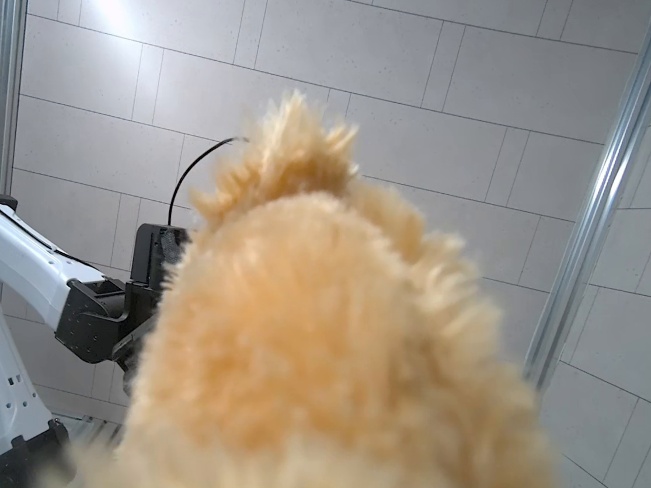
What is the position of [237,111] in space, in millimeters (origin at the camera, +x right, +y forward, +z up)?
(-163, 713, 217)

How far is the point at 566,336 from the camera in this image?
31.29 inches

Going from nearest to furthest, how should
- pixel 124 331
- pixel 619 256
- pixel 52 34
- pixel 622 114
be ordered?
pixel 124 331
pixel 52 34
pixel 619 256
pixel 622 114

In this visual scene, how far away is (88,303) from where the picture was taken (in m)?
0.315

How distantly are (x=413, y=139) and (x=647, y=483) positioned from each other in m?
0.570

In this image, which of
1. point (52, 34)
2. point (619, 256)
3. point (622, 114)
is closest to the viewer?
point (52, 34)

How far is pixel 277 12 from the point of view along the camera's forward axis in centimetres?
72.4

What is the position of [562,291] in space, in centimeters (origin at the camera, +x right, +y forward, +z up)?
(39.8, 80.1, -8.6)

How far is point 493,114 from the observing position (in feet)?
2.608

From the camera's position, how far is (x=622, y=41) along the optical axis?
809mm

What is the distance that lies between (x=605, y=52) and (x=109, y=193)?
0.859m

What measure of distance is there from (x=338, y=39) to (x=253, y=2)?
0.159 meters

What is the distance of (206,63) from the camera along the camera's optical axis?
0.700 m

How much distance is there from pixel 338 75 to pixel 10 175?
2.012 ft

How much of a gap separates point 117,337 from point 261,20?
23.55 inches

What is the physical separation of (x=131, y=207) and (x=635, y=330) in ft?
2.690

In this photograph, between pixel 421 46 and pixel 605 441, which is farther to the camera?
pixel 421 46

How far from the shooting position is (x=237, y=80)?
0.712 m

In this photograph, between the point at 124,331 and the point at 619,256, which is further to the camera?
the point at 619,256

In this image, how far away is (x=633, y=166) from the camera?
789 millimetres

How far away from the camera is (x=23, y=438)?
35.0 cm

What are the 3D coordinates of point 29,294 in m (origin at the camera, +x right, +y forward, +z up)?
(-0.289, 0.328, -0.044)

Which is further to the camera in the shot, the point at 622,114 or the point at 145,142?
the point at 622,114
